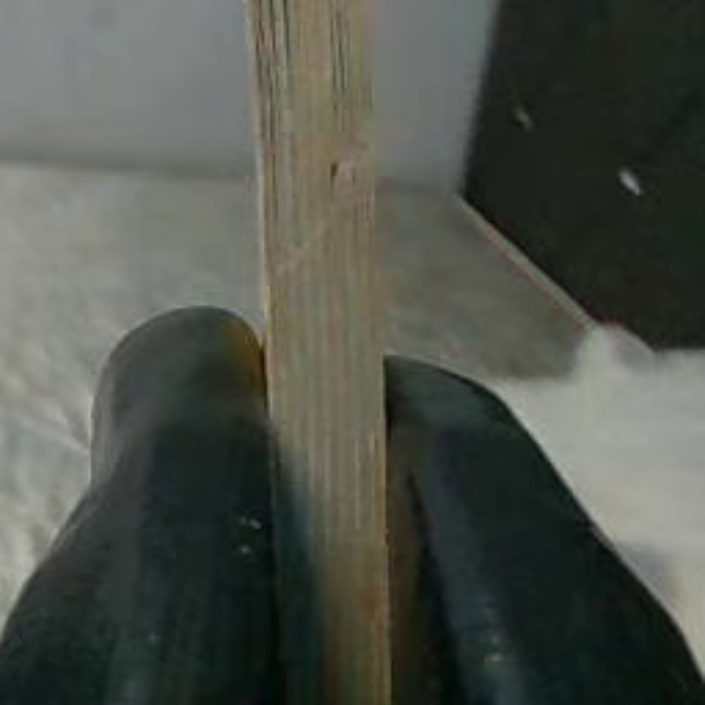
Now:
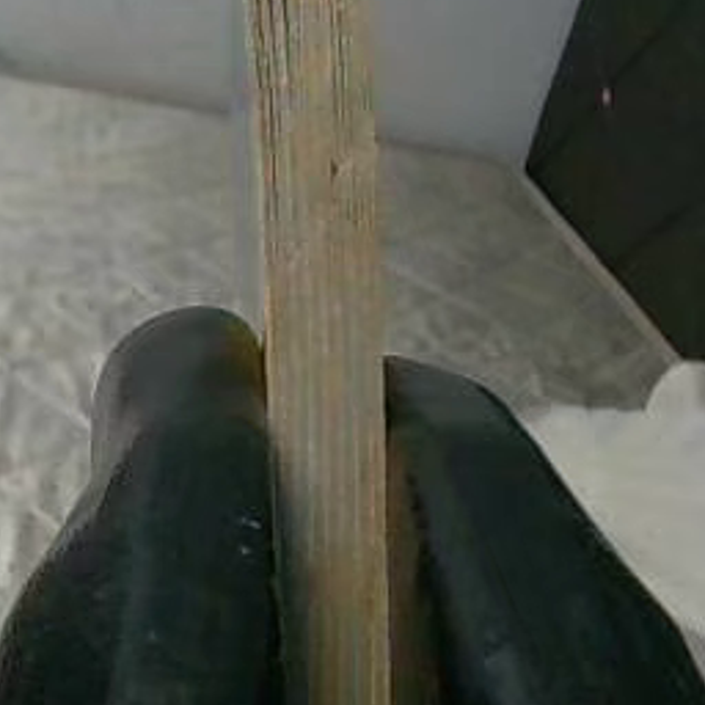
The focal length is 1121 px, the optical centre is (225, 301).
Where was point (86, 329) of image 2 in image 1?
[72, 371]
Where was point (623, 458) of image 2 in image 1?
[555, 415]
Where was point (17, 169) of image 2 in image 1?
out of view
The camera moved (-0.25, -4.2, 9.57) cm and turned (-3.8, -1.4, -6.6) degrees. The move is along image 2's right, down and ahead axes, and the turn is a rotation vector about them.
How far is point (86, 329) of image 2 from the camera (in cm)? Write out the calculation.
Match in image 1: (72, 371)
Lens distortion: small
Corrected for the turn = (72, 371) rotated by (3.8, 1.4, 6.6) degrees = (97, 280)
Shift in y = 280 - 329 = -49 px
Pixels from centre = 280 - 301 = -21 px
Depth = (focal length * move down - pixels from centre * move ahead) / shift = (1121 * (-4.2) - (-21) * 9.57) / (-49) = (-4708.2 - (-200.97)) / (-49) = -4507.23 / (-49) = 92.0 cm
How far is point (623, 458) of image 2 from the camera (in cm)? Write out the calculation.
Match in image 1: (555, 415)
Lens distortion: small
Corrected for the turn = (555, 415) rotated by (3.8, 1.4, 6.6) degrees = (572, 380)
Shift in y = 380 - 458 = -78 px
Pixels from centre = 380 - 301 = 79 px
Depth = (focal length * move down - pixels from centre * move ahead) / shift = (1121 * (-4.2) - 79 * 9.57) / (-78) = (-4708.2 - 756.03) / (-78) = -5464.23 / (-78) = 70.1 cm
